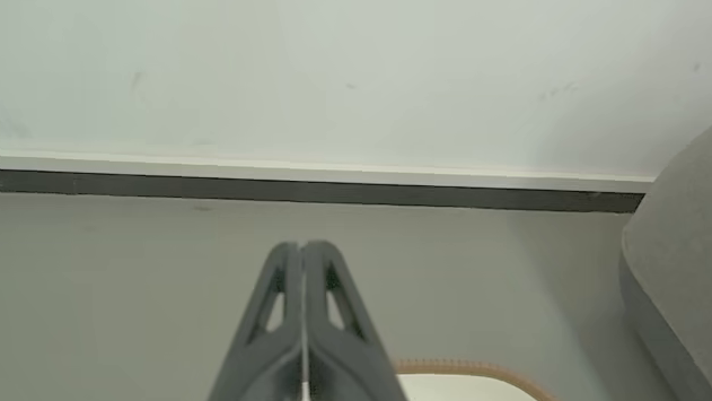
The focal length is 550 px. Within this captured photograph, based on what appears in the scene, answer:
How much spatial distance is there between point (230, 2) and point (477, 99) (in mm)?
369

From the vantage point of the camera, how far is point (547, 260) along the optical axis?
0.86 m

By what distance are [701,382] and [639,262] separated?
0.15 metres

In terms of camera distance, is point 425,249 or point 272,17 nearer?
point 272,17

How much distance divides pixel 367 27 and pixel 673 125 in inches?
20.26

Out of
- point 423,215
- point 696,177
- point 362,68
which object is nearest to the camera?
point 696,177

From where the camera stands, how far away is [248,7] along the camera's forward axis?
0.67m

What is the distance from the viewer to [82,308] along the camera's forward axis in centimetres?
63.5

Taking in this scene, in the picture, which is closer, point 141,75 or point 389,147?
point 141,75

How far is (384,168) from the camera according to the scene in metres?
0.86

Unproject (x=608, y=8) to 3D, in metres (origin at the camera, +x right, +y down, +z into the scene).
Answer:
(0.326, -0.249, 0.756)

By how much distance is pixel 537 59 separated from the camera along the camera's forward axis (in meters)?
0.79

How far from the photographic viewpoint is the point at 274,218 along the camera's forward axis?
828mm

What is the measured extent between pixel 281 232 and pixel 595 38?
504 millimetres

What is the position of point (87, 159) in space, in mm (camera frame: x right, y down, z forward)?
(-382, -59, 750)

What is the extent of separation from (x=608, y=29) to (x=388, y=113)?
308mm

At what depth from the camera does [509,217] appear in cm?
92.6

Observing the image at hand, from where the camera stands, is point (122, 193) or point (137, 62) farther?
point (122, 193)

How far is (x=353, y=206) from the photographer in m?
0.88

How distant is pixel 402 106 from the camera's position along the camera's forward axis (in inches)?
31.39

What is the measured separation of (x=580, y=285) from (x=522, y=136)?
0.765 feet

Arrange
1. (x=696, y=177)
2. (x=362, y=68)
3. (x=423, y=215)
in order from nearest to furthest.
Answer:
(x=696, y=177) < (x=362, y=68) < (x=423, y=215)

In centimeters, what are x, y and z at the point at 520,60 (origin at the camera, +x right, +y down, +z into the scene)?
(22.2, -19.0, 78.3)
